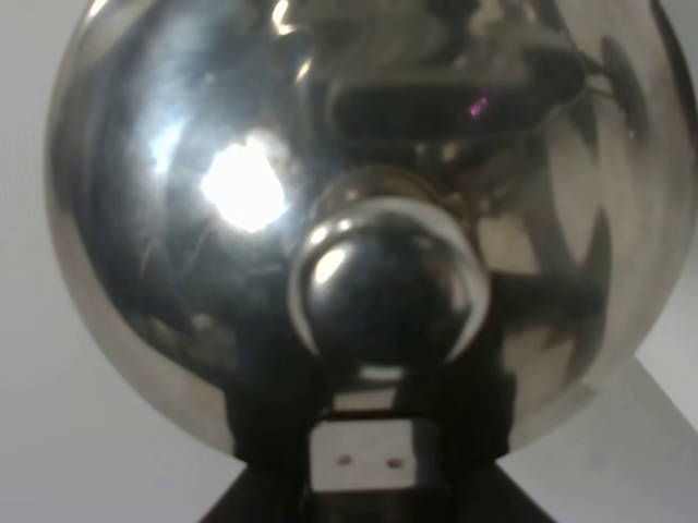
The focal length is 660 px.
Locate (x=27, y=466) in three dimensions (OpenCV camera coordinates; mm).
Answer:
(-155, 96, 317)

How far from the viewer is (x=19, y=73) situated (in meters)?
0.313

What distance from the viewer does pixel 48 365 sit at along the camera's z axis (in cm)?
32.0

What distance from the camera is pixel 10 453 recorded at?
0.323m

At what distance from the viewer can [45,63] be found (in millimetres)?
315

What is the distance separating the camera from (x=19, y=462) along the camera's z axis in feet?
1.044

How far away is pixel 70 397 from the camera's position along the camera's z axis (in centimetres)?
32.2

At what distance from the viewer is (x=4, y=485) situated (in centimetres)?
31.6

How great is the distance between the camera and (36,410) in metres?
0.321

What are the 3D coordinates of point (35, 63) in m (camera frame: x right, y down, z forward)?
(-0.151, -0.095, 0.315)

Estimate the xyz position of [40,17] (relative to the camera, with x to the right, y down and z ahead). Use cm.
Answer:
(-15.0, -11.8, 31.8)

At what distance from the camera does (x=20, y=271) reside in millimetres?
323
